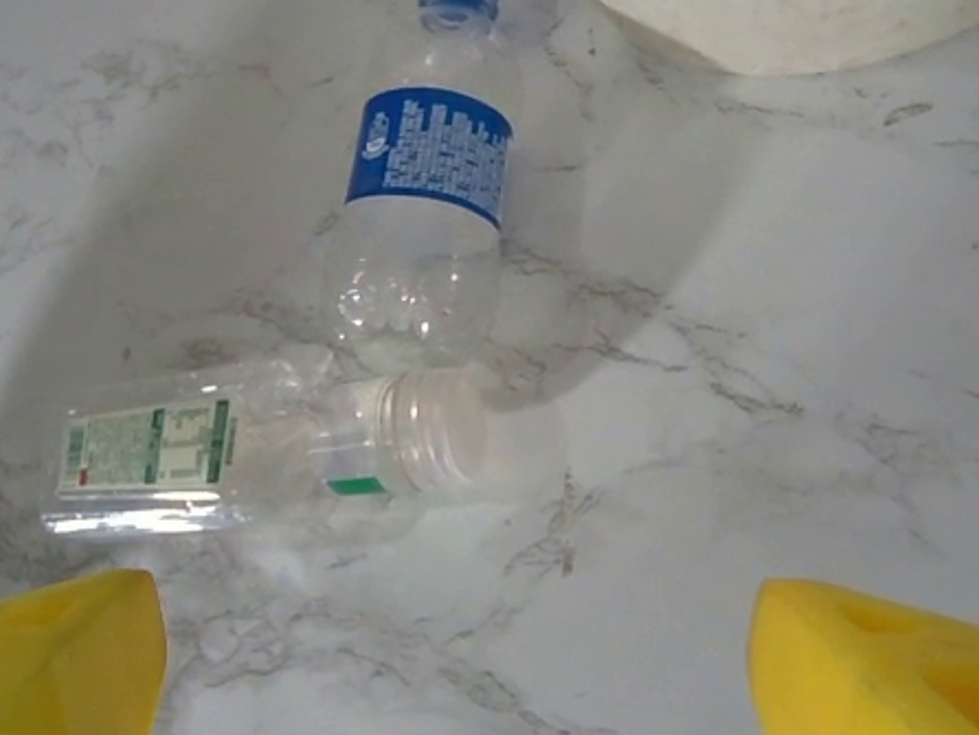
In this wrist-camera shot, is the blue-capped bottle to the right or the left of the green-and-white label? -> right
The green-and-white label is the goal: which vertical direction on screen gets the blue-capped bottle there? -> down
